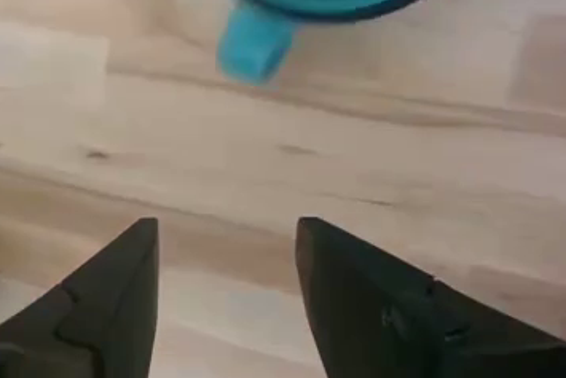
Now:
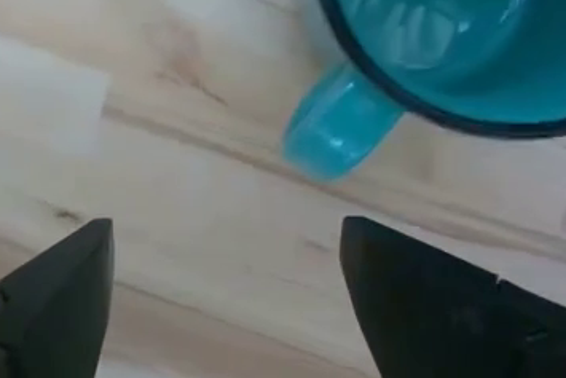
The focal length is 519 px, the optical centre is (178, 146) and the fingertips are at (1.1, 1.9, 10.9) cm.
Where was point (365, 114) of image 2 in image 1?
[266, 32]
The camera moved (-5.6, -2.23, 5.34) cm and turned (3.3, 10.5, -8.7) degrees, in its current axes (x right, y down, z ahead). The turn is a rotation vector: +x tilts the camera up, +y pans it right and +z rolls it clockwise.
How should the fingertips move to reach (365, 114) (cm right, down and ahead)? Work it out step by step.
Match in image 1: (266, 32)
Lens distortion: small
Without the rotation = (266, 32) rotated by (-3.3, -10.5, 8.7) degrees = (183, 72)
Parallax in x = 183 - 365 = -182 px
Pixels from centre = 183 - 178 = 5 px
Depth = (focal length * move right - pixels from centre * move ahead) / parallax = (519 * (-5.6) - 5 * 5.34) / (-182) = (-2906.4 - 26.7) / (-182) = -2933.1 / (-182) = 16.1 cm
Right of the camera = (x - centre x) * depth / focal length = (365 - 178) * 16.1 / 519 = 5.8 cm
Down from the camera = (y - centre y) * depth / focal length = (114 - 146) * 16.1 / 519 = -1.0 cm
From the fingertips = (right, down, depth) - fingertips = (5.8, -1.0, 16.1) - (1.1, 1.9, 10.9) = (4.7, -2.9, 5.2) cm
Would the fingertips close on that exact spot? no
